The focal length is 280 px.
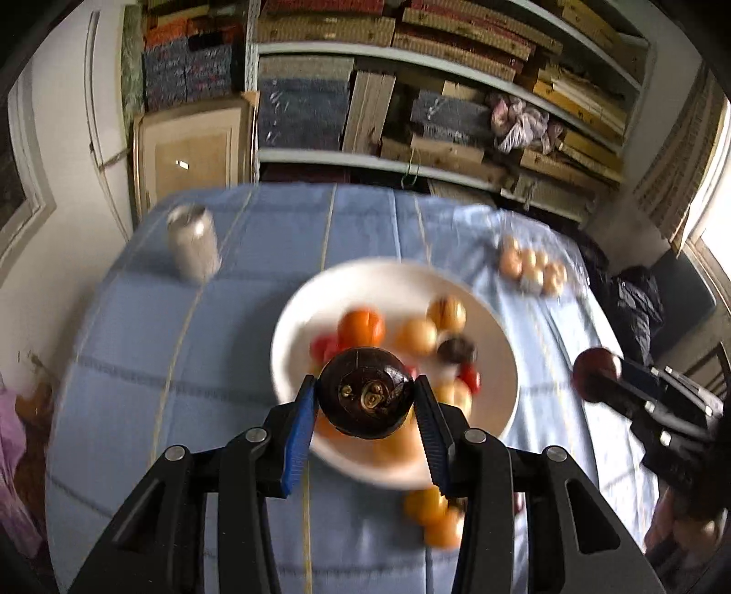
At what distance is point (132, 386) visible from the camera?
0.219 m

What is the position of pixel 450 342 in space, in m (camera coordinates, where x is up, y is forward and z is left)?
(-0.033, 0.286, -0.087)

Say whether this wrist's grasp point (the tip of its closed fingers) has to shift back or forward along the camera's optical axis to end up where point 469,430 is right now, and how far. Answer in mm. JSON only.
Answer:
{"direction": "back", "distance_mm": 52}

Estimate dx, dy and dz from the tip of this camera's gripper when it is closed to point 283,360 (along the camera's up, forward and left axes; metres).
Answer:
(-0.012, 0.122, 0.078)

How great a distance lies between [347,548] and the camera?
176 millimetres

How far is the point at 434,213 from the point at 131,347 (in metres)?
0.525

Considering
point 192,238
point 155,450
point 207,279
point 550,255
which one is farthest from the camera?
point 550,255

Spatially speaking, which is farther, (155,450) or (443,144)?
(443,144)

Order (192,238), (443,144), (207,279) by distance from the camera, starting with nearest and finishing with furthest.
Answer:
1. (192,238)
2. (207,279)
3. (443,144)

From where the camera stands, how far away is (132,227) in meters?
1.063

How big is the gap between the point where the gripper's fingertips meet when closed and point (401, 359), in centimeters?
17.0

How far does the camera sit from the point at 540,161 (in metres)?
0.945

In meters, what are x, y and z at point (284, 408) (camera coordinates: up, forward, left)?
(-0.035, 0.094, 0.030)

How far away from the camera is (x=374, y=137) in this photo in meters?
1.078

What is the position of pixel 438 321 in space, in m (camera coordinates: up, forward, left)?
(-0.012, 0.294, -0.077)

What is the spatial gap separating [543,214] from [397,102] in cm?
94.3

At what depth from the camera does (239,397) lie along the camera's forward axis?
0.807ft

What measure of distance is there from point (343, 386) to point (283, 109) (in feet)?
4.136

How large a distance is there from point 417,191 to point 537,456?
1346 millimetres

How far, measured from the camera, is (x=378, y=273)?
13.48 inches

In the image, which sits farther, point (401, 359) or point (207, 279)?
point (207, 279)

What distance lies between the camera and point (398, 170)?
1.147 metres

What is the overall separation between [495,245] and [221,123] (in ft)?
3.686

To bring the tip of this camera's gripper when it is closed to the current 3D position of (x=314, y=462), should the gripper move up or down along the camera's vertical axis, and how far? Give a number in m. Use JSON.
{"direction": "down", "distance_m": 0.100}

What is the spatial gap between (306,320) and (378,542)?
234 mm

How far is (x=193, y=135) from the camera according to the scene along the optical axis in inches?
33.41
